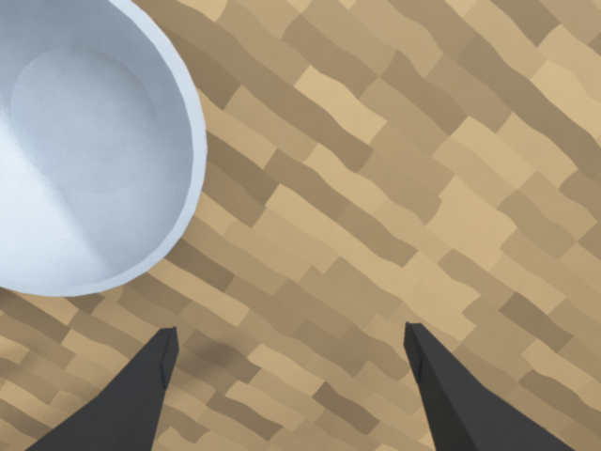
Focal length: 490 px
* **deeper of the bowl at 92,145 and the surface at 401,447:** the surface at 401,447
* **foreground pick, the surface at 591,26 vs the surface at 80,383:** the surface at 591,26
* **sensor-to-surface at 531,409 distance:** 20.2 centimetres
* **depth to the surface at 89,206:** 16.3 centimetres
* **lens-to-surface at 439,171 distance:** 16.7 centimetres
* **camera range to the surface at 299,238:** 17.6 centimetres
